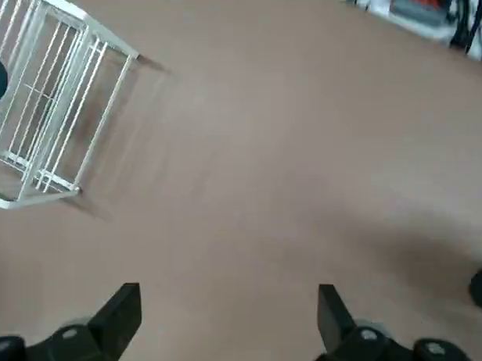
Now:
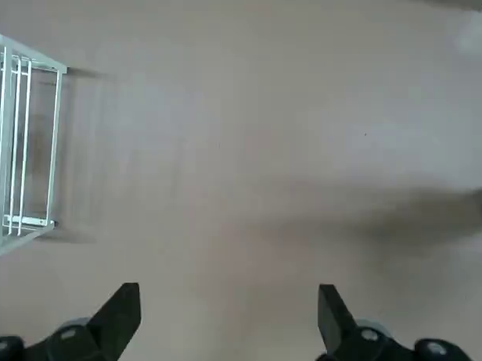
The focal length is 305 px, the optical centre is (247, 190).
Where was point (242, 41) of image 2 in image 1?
[307, 75]
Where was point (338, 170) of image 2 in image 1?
[362, 229]
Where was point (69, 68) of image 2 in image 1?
[140, 55]
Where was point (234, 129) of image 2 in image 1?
[272, 156]
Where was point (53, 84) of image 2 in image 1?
[121, 65]
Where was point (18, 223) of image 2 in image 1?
[48, 180]
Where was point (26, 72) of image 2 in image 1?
[100, 49]
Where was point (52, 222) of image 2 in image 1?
[78, 188]
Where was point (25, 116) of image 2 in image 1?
[87, 86]
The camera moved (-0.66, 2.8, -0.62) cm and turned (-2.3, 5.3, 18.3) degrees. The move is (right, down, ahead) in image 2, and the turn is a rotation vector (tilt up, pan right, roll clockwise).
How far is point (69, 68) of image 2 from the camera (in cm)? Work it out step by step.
In image 1: (140, 55)
Lens distortion: small
Without the rotation = (140, 55) rotated by (2.3, -5.3, -18.3) degrees = (63, 82)
Disparity in y = 82 - 68 = 14 px
Pixels from centre = 82 - 190 = -108 px
Depth = (focal length · move down - pixels from centre · move ahead) / disparity = (305 · 2.8 - (-108) · (-0.62)) / 14 = (854 - 66.96) / 14 = 787.04 / 14 = 56.2 cm
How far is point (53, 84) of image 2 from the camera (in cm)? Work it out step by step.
In image 1: (121, 65)
Lens distortion: small
Without the rotation = (121, 65) rotated by (2.3, -5.3, -18.3) degrees = (47, 98)
Disparity in y = 98 - 84 = 14 px
Pixels from centre = 98 - 190 = -92 px
Depth = (focal length · move down - pixels from centre · move ahead) / disparity = (305 · 2.8 - (-92) · (-0.62)) / 14 = (854 - 57.04) / 14 = 796.96 / 14 = 56.9 cm
